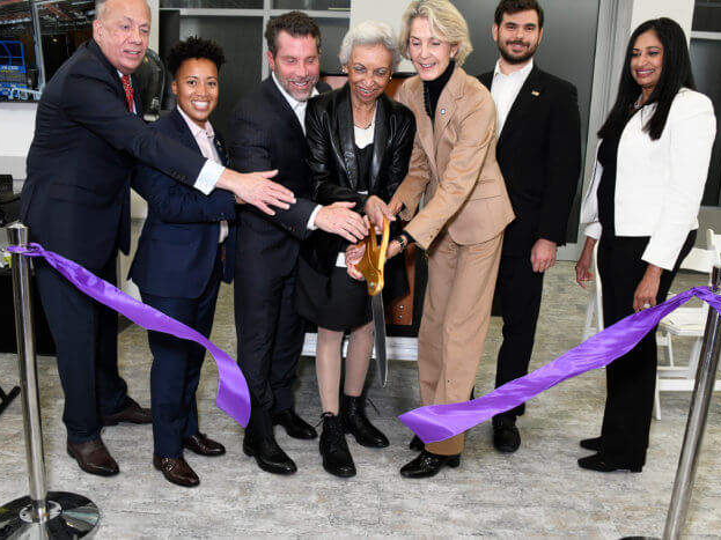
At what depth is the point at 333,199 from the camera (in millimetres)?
2455

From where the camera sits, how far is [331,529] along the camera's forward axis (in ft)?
7.57

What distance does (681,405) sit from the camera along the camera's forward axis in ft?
11.8

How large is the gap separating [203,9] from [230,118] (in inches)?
214

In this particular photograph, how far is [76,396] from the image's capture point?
101 inches

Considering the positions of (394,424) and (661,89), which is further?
(394,424)

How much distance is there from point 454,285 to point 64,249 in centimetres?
145

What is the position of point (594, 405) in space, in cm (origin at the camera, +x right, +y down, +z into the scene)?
(121, 70, 353)

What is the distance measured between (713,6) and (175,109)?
701cm

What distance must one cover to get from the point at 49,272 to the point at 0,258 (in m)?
2.27

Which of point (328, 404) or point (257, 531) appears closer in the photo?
point (257, 531)

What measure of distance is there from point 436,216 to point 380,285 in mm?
371

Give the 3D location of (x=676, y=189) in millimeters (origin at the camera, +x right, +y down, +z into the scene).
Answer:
(1102, -283, 2390)

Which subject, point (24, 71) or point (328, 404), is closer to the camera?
point (328, 404)

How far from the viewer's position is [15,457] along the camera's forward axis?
2.72 meters

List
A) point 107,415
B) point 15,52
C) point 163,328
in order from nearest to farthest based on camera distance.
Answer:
point 163,328 → point 107,415 → point 15,52

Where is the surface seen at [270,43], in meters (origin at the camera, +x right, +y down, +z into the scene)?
(-0.32, -0.80, 2.37)

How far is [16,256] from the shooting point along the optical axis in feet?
6.58

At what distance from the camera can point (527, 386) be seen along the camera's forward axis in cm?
213

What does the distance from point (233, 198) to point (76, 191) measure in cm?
56

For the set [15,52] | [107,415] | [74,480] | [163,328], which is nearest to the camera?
[163,328]

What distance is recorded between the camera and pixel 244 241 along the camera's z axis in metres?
2.55

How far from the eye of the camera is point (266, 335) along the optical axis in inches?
104
